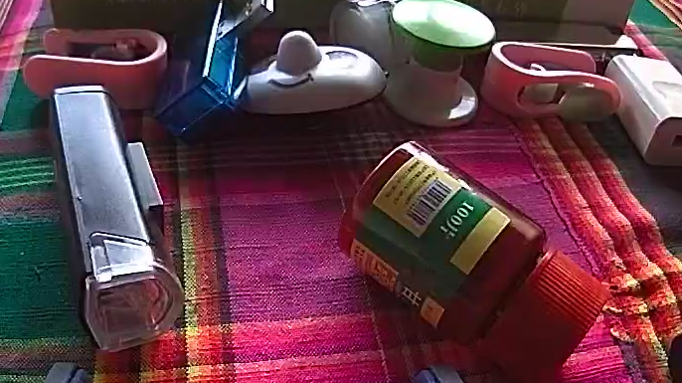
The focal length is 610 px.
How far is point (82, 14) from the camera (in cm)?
20.8
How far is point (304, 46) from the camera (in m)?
0.17
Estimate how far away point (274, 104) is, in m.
0.17
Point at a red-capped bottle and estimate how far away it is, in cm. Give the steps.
Position in the image: (426, 231)
Edge pixels: (428, 322), (510, 206)
Span in pixels = sqrt((510 - 428)^2 + (322 - 206)^2) = 142 px
True span: about 3.0 cm
Depth = focal length * true span / span in pixels = 610 * 3.0 / 142 = 12.9 cm
